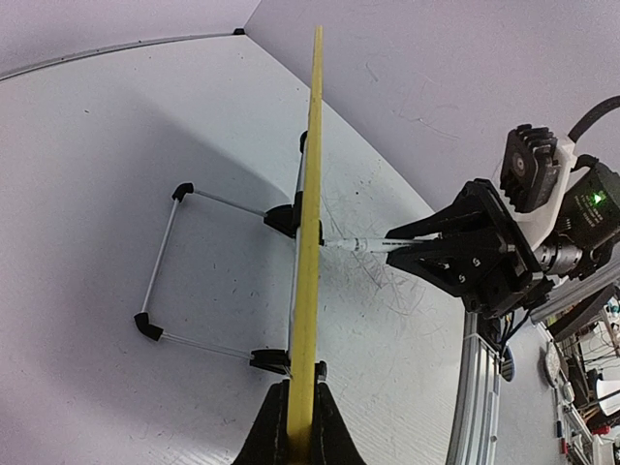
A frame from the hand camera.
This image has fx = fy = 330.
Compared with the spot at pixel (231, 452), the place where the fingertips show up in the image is higher.
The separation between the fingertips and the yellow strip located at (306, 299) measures 3.2 centimeters.
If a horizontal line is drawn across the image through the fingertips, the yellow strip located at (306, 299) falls above it.
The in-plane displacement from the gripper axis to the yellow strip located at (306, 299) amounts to 0.1 centimeters right and 3.1 centimeters up.
